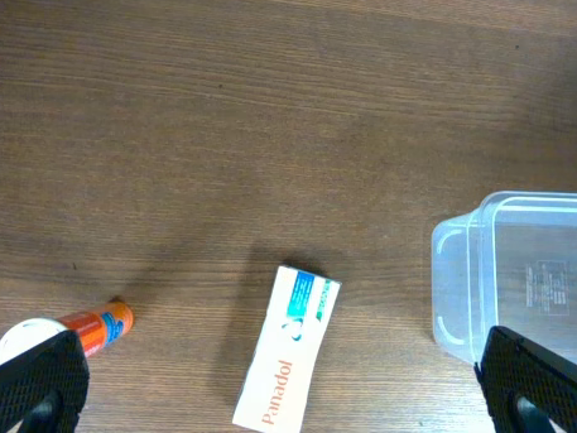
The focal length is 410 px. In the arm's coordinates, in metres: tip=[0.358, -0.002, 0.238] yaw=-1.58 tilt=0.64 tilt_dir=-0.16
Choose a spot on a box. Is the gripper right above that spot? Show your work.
Box: at (270, 405)
Spot straight below the gripper: (252, 298)
Gap right in the picture ≈ 0.015 m
Gap up in the picture ≈ -0.076 m
Picture right, in the arm's axes = (cos(yaw), sin(yaw)) = (cos(-1.58), sin(-1.58)) = (-0.009, -1.000)
Picture up, in the arm's axes = (-sin(yaw), cos(yaw)) = (1.000, -0.009)
Move = gap right × picture right + gap up × picture up = 0.015 × (-0.009, -1.000) + (-0.076) × (1.000, -0.009) = (-0.076, -0.014) m
Goal = tip + move = (0.358, -0.002) + (-0.076, -0.014) = (0.282, -0.016) m
Distance to move = √((-0.076)² + (-0.014)²) = 0.077 m
Lined up (within 0.02 m)? 0.077 ≥ 0.02, so no
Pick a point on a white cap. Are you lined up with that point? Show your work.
White cap: at (35, 330)
Spot straight below the gripper: (252, 298)
Gap right in the picture ≈ -0.106 m
Gap up in the picture ≈ -0.009 m
Picture right, in the arm's axes = (cos(yaw), sin(yaw)) = (cos(-1.58), sin(-1.58)) = (-0.009, -1.000)
Picture up, in the arm's axes = (-sin(yaw), cos(yaw)) = (1.000, -0.009)
Move = gap right × picture right + gap up × picture up = -0.106 × (-0.009, -1.000) + (-0.009) × (1.000, -0.009) = (-0.008, 0.106) m
Goal = tip + move = (0.358, -0.002) + (-0.008, 0.106) = (0.350, 0.104) m
Distance to move = √((-0.008)² + 0.106²) = 0.106 m
Lined up (within 0.02 m)? 0.106 ≥ 0.02, so no
